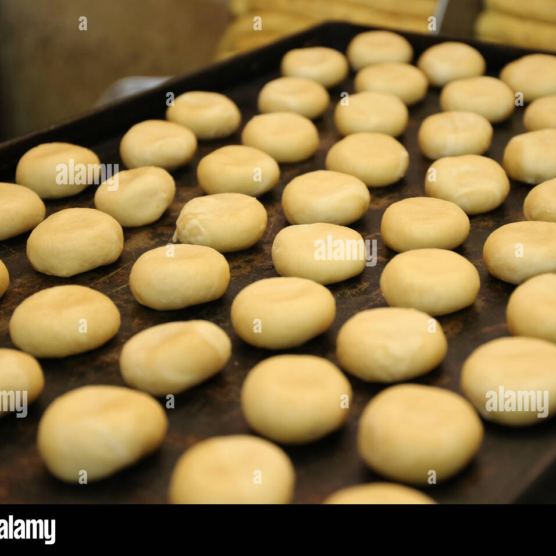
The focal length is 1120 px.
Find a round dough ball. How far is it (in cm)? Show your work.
Pixel: (100, 432)
Opposite edges: (39, 447), (164, 414)
Size in pixels = √((164 − 39)² + (447 − 414)²) = 129 px
True size ≈ 6.0 cm
Depth = focal length × true size / size in pixels = 1120 × 6.0 / 129 = 52.1 cm
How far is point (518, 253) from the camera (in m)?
0.643
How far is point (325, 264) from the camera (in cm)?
64.6
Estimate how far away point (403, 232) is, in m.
0.673
